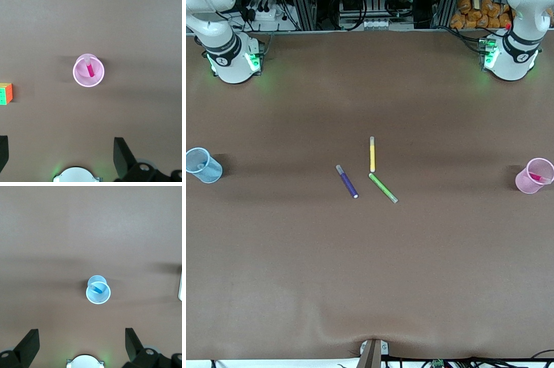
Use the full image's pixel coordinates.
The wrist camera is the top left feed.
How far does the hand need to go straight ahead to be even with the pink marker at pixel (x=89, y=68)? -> 15.1 inches
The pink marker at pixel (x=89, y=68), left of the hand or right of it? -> Right
